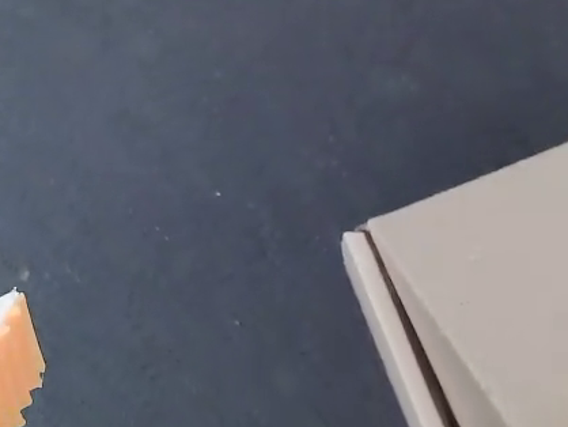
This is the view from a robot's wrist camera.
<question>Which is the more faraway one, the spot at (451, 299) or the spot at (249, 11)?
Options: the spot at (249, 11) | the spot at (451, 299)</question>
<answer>the spot at (249, 11)</answer>
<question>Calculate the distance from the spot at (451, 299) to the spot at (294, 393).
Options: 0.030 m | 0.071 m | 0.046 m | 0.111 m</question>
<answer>0.111 m</answer>
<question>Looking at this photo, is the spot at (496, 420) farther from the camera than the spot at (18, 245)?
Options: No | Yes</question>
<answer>No</answer>
